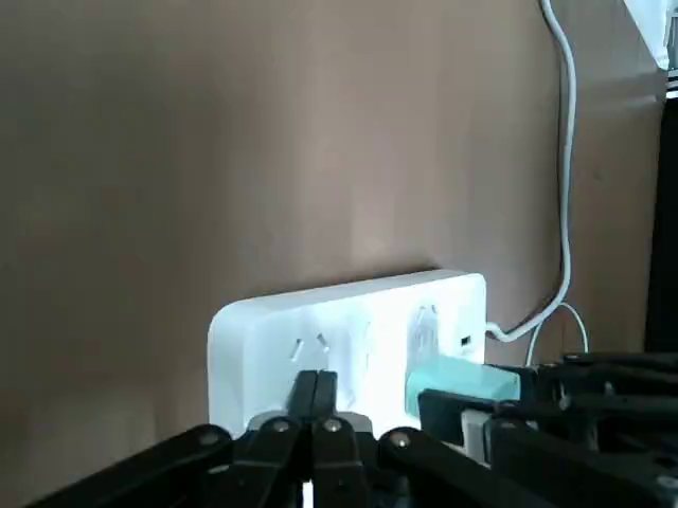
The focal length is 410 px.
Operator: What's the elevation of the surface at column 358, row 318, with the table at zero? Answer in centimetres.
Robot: 2.7 cm.
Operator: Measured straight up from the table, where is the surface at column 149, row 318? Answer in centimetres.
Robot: 0.0 cm.
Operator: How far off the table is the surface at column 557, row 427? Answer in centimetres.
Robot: 10.0 cm.
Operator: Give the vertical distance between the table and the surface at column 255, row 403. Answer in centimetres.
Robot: 2.5 cm.
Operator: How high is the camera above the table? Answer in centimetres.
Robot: 14.7 cm.
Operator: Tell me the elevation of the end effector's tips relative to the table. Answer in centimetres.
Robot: 3.6 cm.
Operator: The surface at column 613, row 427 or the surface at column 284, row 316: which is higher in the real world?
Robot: The surface at column 613, row 427.
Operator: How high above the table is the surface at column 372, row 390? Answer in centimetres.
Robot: 2.8 cm.
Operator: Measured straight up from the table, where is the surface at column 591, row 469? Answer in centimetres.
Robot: 11.9 cm.
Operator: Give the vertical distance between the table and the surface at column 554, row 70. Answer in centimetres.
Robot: 0.0 cm.
